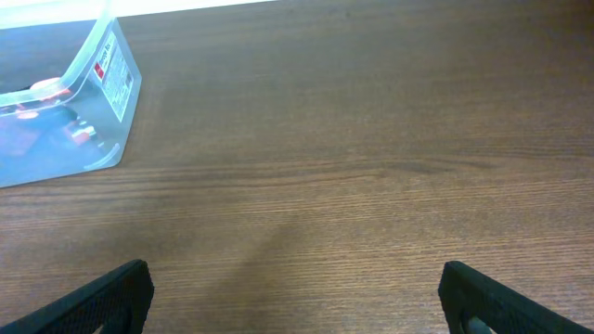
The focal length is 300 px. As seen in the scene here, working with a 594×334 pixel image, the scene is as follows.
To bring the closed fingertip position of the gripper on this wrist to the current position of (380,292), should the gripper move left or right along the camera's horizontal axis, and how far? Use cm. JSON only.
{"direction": "right", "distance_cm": 5.8}

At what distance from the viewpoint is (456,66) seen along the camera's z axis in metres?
0.37

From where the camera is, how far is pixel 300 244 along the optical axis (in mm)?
231

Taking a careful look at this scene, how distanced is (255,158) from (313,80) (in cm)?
13.9

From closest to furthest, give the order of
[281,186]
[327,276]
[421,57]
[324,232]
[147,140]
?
[327,276], [324,232], [281,186], [147,140], [421,57]

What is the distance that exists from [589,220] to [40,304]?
41.1 cm

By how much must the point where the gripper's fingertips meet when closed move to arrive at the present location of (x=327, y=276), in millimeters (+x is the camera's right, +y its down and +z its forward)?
(23, 44, 118)

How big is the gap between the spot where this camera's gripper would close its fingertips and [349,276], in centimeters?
13.1

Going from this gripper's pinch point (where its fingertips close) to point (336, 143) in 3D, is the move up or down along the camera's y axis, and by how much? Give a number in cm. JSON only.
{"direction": "up", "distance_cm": 5.7}

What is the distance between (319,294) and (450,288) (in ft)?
0.43

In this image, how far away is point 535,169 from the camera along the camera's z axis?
0.26 meters

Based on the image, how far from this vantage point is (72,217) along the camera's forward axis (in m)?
0.26

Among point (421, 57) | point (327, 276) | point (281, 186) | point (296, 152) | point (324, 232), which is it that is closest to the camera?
point (327, 276)

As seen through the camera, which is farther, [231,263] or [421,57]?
[421,57]

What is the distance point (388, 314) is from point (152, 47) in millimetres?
472

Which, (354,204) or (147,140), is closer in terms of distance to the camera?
(354,204)

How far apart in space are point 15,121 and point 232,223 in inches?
7.65

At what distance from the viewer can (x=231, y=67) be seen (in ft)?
1.32

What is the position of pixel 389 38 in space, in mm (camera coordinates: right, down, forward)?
(134, -180, 424)

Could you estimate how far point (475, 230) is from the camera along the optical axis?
22.7 cm

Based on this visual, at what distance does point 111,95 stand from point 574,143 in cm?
44.1

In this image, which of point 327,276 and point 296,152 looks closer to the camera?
point 327,276

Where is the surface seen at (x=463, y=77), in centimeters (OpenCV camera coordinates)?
(20.0, -10.5, 35.3)

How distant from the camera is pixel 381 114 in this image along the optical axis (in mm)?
320

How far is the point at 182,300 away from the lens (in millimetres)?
210

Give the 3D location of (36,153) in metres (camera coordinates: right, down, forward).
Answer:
(-0.236, -0.011, 0.273)

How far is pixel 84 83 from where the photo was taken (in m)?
0.25
